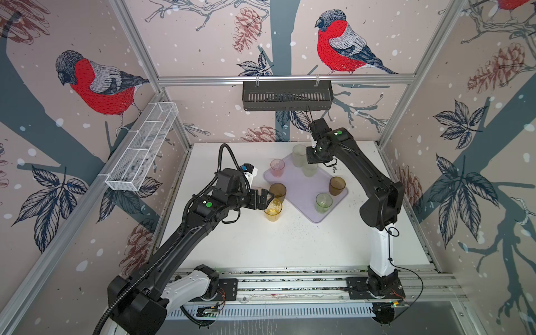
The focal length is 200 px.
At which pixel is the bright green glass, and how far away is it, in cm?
(323, 202), 96.3 cm
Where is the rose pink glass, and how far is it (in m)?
(277, 165), 1.082 m
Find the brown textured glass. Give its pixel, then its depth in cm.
(337, 184), 99.6 cm
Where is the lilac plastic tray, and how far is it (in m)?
(301, 188), 1.005 m
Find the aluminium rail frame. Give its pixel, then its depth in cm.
(421, 284), 69.2 cm
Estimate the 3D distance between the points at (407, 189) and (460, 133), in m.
0.398
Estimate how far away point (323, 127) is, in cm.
70.8
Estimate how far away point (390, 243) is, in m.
0.598
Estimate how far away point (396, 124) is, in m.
1.122
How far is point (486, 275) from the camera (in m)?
0.649
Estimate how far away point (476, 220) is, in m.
0.667
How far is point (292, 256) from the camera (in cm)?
82.4
